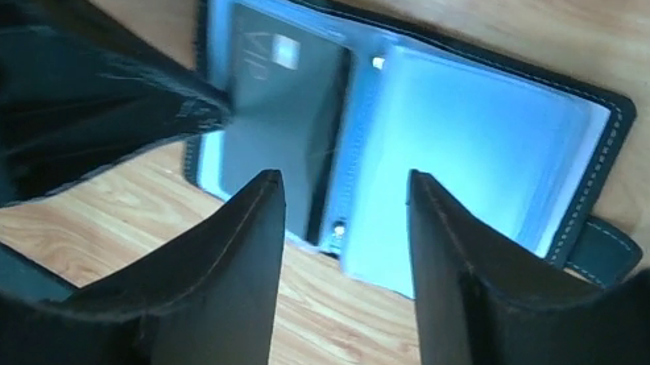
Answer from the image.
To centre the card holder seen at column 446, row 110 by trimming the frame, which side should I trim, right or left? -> left
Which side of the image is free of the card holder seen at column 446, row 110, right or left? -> left
